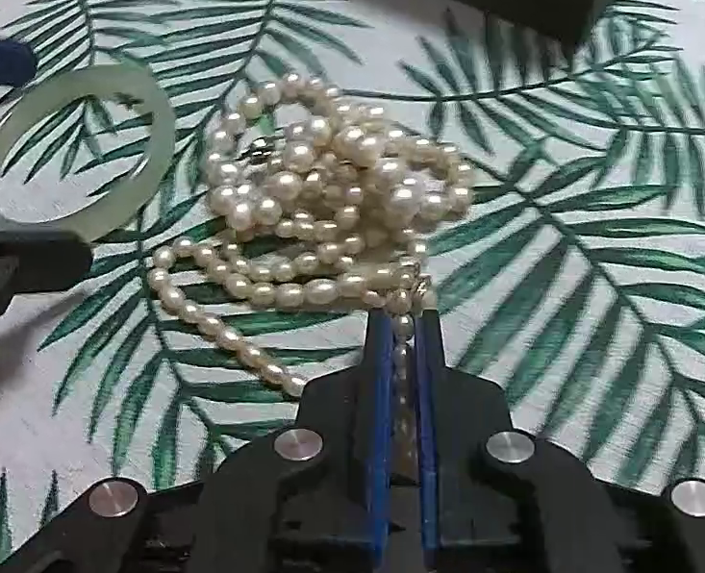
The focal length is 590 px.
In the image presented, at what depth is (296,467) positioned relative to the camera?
0.259 feet

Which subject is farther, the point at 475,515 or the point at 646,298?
the point at 646,298

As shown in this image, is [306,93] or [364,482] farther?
[306,93]

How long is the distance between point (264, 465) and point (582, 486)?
0.139ft

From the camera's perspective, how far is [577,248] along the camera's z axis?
144 millimetres

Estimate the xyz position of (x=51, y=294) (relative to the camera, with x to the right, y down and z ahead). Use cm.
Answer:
(-8.1, 0.5, 14.6)

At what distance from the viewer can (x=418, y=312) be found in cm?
13.8

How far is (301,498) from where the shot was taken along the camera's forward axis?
0.254 ft

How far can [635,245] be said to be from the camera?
143 mm

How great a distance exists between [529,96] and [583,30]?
0.113ft

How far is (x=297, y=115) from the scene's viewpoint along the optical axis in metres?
0.174

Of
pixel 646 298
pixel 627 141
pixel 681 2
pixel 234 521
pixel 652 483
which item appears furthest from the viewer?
pixel 681 2

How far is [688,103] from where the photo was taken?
0.168m

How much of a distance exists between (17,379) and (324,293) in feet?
0.272

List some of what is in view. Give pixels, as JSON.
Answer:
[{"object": "pearl necklace", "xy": [325, 199]}]

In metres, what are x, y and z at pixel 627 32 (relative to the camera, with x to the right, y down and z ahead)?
(0.102, -0.092, 0.188)

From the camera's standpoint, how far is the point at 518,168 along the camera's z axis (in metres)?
0.159

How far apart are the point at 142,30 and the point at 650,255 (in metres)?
0.193
